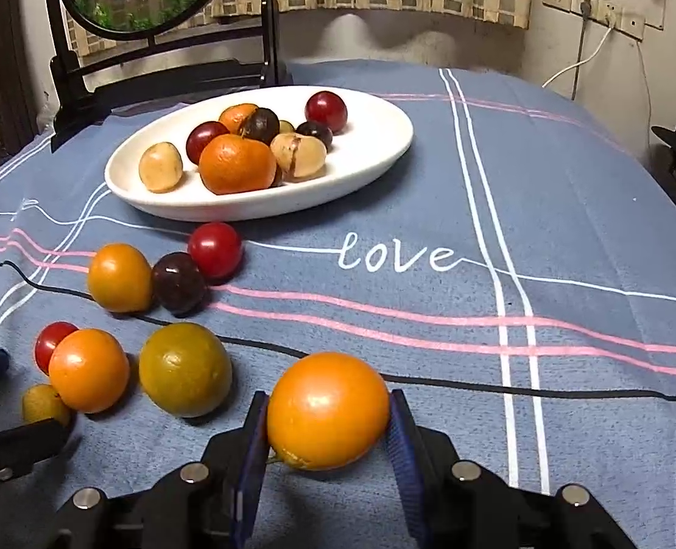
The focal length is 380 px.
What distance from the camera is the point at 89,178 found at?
1.022 ft

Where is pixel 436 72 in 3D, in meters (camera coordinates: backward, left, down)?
(-0.480, -0.144, -0.298)

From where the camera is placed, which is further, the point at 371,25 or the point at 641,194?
the point at 371,25

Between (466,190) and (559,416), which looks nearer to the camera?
(559,416)

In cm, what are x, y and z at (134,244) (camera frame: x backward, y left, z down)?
(-22.9, 13.8, -2.3)

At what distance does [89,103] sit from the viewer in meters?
0.452

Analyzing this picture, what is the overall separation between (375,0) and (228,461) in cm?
101.7

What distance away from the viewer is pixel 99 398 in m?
0.129

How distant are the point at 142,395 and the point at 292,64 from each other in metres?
0.587

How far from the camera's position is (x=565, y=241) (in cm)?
20.5

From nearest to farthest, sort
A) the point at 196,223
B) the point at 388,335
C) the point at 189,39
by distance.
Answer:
the point at 388,335 < the point at 196,223 < the point at 189,39

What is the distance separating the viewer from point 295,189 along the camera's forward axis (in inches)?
7.90

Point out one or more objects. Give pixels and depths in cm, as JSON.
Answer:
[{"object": "orange fruit", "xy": [327, 408], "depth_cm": 9.8}, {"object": "blue tablecloth", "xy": [611, 202], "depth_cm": 24.2}]

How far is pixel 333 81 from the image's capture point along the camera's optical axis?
0.457m

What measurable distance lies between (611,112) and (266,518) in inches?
49.59

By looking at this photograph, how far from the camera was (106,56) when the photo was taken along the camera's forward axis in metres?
0.992

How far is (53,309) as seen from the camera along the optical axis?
0.613ft

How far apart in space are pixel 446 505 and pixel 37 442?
150mm
